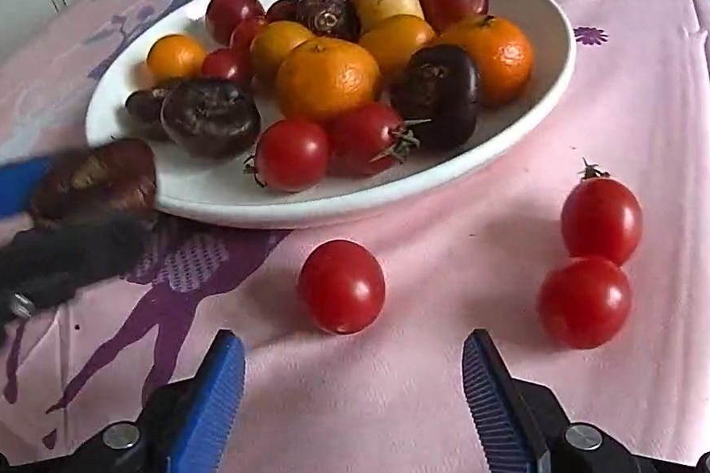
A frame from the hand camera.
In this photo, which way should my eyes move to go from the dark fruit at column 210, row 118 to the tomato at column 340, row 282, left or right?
right

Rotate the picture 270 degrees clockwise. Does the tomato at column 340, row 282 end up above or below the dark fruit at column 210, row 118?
above

